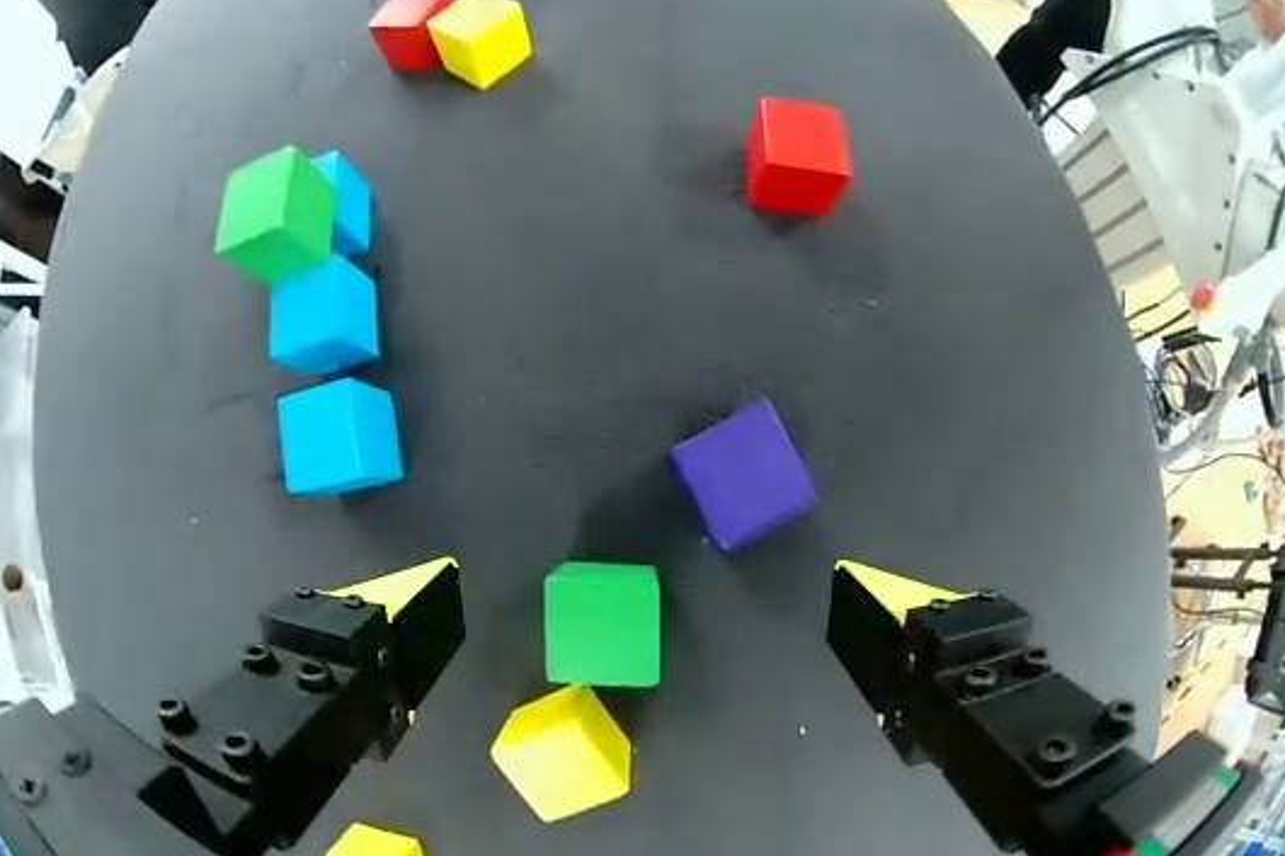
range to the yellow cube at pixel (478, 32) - 160 mm
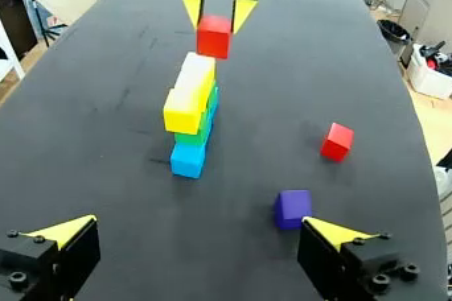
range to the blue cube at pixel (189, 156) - 286 mm
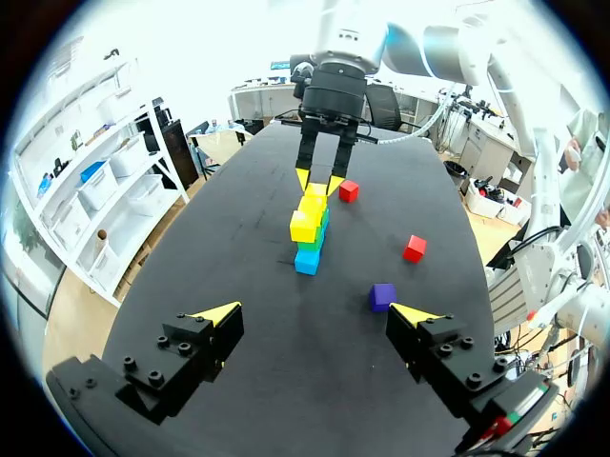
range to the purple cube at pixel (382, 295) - 247 mm
